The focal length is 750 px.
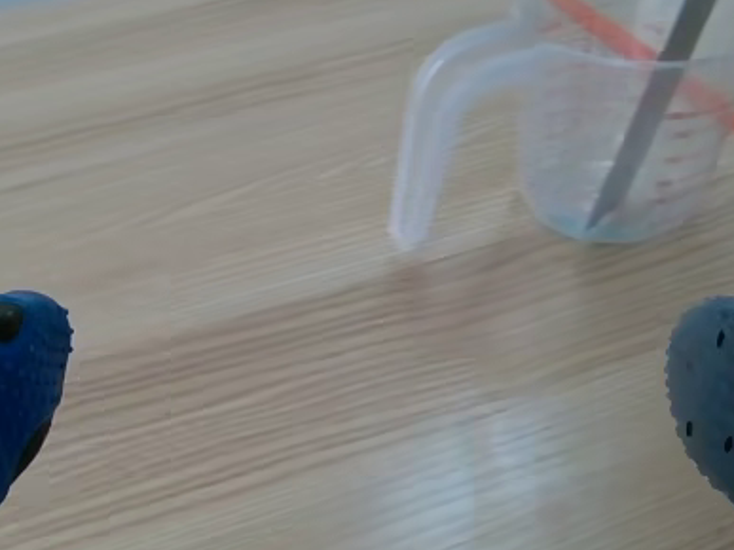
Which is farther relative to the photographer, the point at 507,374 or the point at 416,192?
the point at 416,192

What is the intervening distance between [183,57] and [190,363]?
0.26 m

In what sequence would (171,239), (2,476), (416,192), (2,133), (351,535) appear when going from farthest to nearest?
(2,133), (171,239), (416,192), (351,535), (2,476)

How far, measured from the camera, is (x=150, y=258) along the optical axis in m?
0.32

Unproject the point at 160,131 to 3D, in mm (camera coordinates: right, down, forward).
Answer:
(-112, -77, 403)

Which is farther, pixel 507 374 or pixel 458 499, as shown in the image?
pixel 507 374

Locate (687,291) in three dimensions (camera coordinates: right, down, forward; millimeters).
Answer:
(123, 7, 300)

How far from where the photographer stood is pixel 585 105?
0.27m

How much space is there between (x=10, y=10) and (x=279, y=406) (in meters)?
0.44

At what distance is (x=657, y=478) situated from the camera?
0.23 metres

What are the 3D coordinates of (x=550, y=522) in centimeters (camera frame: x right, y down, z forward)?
(5.5, 7.4, 22.3)

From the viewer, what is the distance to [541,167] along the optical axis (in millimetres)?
300

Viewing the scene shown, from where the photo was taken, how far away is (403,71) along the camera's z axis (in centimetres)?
44.2

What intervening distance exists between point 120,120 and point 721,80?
297 mm

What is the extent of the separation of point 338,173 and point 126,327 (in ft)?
0.43

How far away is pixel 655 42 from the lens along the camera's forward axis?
330 millimetres

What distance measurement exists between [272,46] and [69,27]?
0.15m

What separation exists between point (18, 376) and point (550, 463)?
18.3cm

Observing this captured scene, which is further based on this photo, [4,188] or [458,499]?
[4,188]

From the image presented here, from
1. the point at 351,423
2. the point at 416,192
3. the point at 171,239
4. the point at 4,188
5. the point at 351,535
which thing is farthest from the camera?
the point at 4,188

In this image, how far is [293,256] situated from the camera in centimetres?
32.0

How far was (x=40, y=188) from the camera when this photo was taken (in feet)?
1.20

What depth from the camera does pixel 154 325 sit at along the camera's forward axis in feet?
0.95
